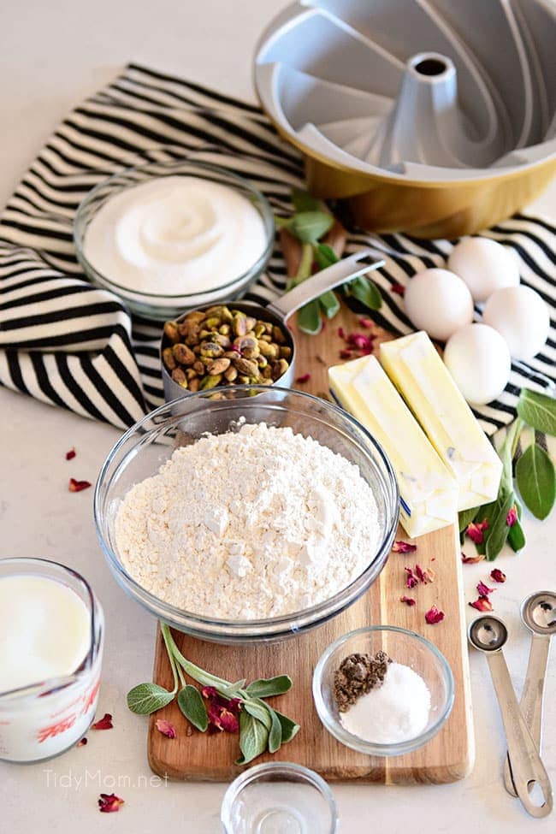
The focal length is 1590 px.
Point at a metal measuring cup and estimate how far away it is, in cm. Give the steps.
Pixel: (286, 309)
Edge pixels: (163, 384), (375, 254)
Size in the image = sqrt((375 - 163)**2 + (384 - 254)**2) = 249 px
Actual size ~ 15.6 cm
Distance = focal length * actual size / size in the image = 1590 * 15.6 / 249 = 99.6 cm
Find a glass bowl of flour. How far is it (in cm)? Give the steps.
Pixel: (245, 511)
Edge pixels: (97, 519), (397, 506)
Size in the image = sqrt((397 - 97)**2 + (519 - 506)**2) = 300 px
Actual size ~ 16.3 cm
Distance = focal length * actual size / size in the image = 1590 * 16.3 / 300 = 86.4 cm
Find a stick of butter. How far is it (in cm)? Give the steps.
Pixel: (399, 445)
Edge pixels: (351, 363), (445, 525)
Size in the image = sqrt((445 - 351)**2 + (525 - 363)**2) = 187 px
Actual size ~ 10.9 cm
Distance = focal length * actual size / size in the image = 1590 * 10.9 / 187 = 92.7 cm
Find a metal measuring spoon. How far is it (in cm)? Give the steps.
Pixel: (512, 717)
Edge pixels: (483, 616), (541, 816)
Size in the image = sqrt((541 - 483)**2 + (816 - 616)**2) = 208 px
Actual size ~ 11.1 cm
Distance = focal length * actual size / size in the image = 1590 * 11.1 / 208 = 84.9 cm
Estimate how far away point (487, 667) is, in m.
0.881
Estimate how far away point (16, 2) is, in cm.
128.7
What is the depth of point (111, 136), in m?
1.148
